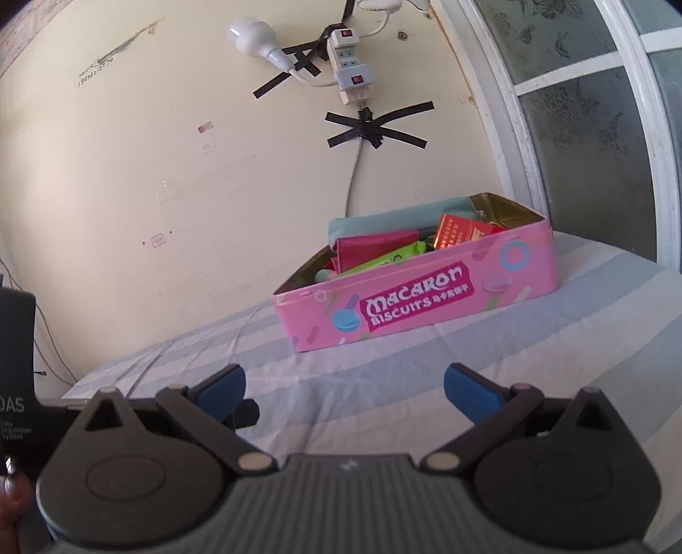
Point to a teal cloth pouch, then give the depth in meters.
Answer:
(383,219), 0.407 meters

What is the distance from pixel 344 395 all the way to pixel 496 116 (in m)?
0.598

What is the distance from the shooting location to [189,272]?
1.993 feet

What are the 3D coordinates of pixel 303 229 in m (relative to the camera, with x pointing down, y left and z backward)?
(-0.125, 0.088, -0.603)

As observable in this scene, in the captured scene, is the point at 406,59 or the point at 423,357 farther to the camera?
the point at 406,59

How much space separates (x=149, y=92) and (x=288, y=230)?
1.477 feet

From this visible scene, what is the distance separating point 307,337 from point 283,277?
0.322m

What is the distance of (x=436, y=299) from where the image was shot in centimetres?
28.3

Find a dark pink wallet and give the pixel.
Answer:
(375, 247)

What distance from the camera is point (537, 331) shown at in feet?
0.728

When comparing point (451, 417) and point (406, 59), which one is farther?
point (406, 59)

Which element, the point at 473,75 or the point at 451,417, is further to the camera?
the point at 473,75

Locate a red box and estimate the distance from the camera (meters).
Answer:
(458,230), 0.322 meters

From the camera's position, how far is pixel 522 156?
53.7 cm

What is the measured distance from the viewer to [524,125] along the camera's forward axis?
488 mm

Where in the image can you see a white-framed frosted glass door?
(575, 106)

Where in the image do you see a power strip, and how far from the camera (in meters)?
(350, 64), 0.473 meters

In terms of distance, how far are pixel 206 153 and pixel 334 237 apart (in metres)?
0.344

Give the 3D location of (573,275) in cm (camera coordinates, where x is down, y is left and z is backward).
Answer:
(-1.8, -22.9, -26.5)

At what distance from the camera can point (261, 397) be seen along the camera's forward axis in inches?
11.20

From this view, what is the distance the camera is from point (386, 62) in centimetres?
50.9

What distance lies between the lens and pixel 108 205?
540mm
